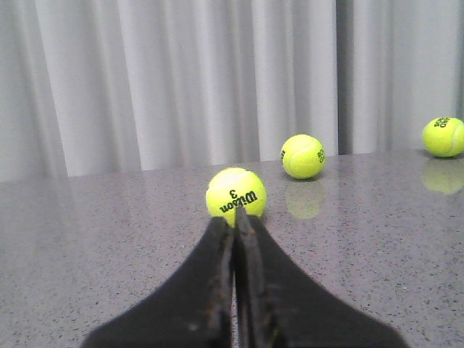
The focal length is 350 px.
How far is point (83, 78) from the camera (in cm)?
64.4
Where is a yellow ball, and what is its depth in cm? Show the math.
Position in the image: (234, 188)
Opposite edges: (207, 206), (263, 184)
Size in the image = √((263 - 207)² + (206 - 184)²) = 60 px
Real size ≈ 6.6 cm
Distance from the camera = focal length · real size / size in the image = 350 · 6.6 / 60 = 38.5 cm
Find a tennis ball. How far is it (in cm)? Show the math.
Position in the image: (301, 152)
Opposite edges: (280, 156), (324, 156)
Size in the image = 324 - 280 = 44 px
Real size ≈ 6.4 cm
Distance from the camera = focal length · real size / size in the image = 350 · 6.4 / 44 = 50.9 cm
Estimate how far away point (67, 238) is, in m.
0.42
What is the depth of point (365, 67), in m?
0.62
